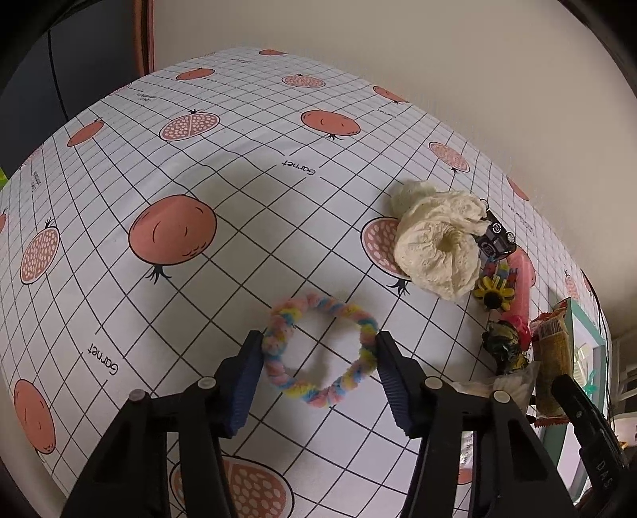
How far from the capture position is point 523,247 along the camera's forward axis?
0.243 m

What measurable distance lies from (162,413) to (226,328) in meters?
0.076

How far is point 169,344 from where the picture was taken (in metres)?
0.122

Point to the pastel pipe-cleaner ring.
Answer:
[320, 351]

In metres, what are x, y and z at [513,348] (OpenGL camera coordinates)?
(0.146, -0.055, -0.132)

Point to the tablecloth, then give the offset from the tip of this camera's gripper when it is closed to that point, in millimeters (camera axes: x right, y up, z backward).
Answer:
[223,247], offset (-63, 53, -26)

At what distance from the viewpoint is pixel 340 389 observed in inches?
4.48

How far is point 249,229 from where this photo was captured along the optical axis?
0.546 ft

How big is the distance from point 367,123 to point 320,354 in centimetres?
28.5

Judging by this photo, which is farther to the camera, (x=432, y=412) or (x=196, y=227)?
(x=196, y=227)

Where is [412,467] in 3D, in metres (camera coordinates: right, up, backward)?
(0.063, -0.128, -0.115)

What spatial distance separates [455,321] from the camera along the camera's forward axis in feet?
0.555

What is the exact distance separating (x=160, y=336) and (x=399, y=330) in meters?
0.154

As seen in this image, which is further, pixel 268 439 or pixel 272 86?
pixel 272 86

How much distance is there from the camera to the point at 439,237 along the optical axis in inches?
6.53

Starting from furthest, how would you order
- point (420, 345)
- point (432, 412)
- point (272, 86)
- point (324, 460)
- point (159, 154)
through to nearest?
point (272, 86) > point (159, 154) > point (420, 345) > point (324, 460) > point (432, 412)

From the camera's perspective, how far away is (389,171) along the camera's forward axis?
23.1 cm

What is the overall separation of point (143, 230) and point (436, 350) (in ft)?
0.765

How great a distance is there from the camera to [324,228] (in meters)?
0.180
